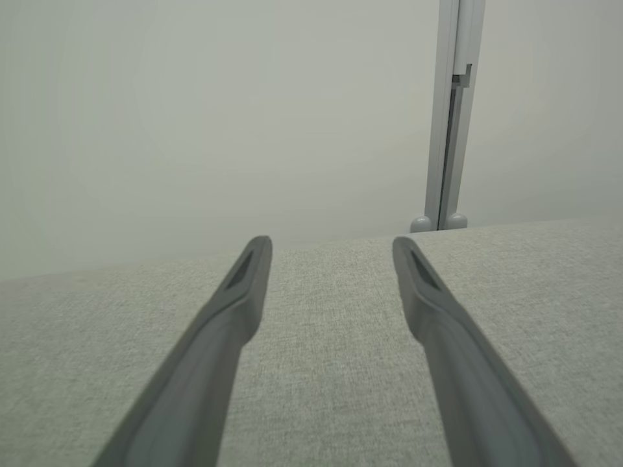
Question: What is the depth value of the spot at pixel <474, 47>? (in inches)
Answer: The spot at pixel <474, 47> sits about 18.6 inches away.

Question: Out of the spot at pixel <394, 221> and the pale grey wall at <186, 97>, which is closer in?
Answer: It's the pale grey wall at <186, 97>.

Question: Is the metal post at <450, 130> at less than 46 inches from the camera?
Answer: Yes.

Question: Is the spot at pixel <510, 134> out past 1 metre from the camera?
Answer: No.

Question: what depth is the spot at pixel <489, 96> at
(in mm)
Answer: The camera is 506 millimetres from the spot at pixel <489, 96>.

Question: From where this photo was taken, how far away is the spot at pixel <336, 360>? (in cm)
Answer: About 17.4 centimetres.

